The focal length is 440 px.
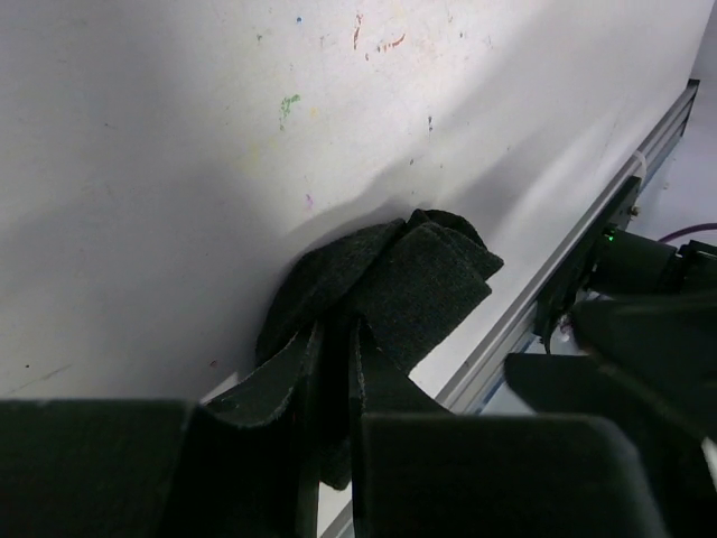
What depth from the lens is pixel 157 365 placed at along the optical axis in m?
0.119

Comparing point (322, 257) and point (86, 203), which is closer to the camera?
point (86, 203)

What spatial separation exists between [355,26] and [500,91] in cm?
9.8

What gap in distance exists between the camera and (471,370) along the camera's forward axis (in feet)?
1.018

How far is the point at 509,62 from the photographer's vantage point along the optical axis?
193mm

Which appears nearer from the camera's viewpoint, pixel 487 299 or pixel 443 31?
pixel 443 31

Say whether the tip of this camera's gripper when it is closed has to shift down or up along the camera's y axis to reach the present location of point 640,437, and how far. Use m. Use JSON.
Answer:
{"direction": "down", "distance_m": 0.043}

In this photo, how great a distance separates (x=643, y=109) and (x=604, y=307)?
0.364m

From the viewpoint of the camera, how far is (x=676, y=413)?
4.47 inches

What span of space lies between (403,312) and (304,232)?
4.1cm

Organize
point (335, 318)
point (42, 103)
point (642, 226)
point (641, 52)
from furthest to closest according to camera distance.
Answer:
point (642, 226) > point (641, 52) > point (335, 318) > point (42, 103)

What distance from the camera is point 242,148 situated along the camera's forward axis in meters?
0.113

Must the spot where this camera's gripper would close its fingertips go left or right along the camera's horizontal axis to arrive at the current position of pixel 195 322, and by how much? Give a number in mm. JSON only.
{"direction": "left", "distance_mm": 39}

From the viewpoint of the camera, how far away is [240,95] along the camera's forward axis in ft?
0.350

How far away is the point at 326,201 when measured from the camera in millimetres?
143

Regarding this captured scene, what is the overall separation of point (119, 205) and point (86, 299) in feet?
0.075

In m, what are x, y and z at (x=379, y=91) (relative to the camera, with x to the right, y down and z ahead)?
(0.007, -0.058, 0.141)

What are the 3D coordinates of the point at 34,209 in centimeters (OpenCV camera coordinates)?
(-6.3, -1.2, 8.5)

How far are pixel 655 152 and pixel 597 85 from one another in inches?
10.73

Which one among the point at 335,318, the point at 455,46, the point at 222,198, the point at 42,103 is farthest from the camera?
the point at 455,46

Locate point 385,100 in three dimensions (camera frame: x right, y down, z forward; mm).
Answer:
(10, -57, 145)

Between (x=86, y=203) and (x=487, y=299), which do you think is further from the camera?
(x=487, y=299)

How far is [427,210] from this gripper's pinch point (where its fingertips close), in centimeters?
6.3

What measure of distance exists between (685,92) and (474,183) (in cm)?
47.0

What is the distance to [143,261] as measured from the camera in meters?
0.105

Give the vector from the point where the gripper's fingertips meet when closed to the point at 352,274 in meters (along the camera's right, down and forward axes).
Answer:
(0.004, -0.017, -0.012)

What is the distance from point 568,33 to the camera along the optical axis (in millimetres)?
224
